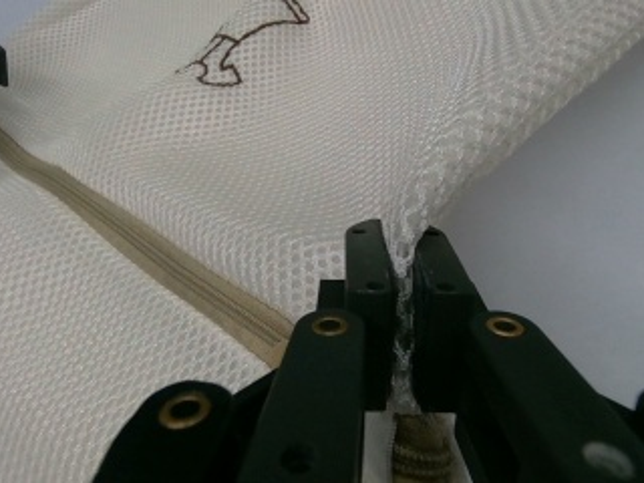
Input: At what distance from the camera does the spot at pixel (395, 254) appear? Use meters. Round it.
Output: I'd estimate 0.10 meters.
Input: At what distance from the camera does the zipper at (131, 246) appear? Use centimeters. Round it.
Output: Maybe 19 centimeters.
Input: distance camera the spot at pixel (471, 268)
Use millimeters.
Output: 154 millimeters, roughly.
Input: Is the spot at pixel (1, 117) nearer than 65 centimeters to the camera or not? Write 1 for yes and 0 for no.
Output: 1
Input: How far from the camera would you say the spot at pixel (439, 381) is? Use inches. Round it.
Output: It's roughly 3 inches from the lens.
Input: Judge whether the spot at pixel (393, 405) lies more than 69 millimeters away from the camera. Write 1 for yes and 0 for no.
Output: 1
